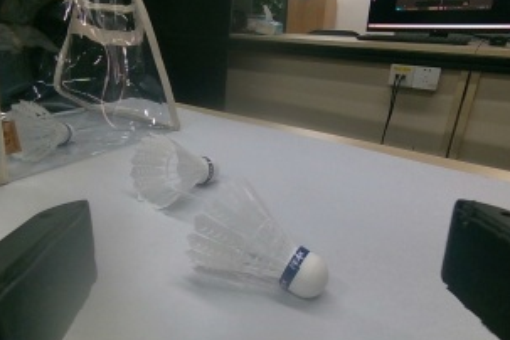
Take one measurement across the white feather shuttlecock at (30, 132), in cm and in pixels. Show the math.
Actual span ≈ 5.4 cm
Opposite edges: (7, 115), (53, 149)
Span in the image = √((53 - 7)² + (149 - 115)²) = 57 px
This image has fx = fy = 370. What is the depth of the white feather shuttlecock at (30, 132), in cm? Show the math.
Depth = focal length × actual span / span in the image = 370 × 5.4 / 57 = 35.1 cm
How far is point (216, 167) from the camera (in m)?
0.35
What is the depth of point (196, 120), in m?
0.57
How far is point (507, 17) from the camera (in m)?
1.26
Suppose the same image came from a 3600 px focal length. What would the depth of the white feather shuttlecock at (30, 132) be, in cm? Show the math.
Depth = focal length × actual span / span in the image = 3600 × 5.4 / 57 = 341.1 cm
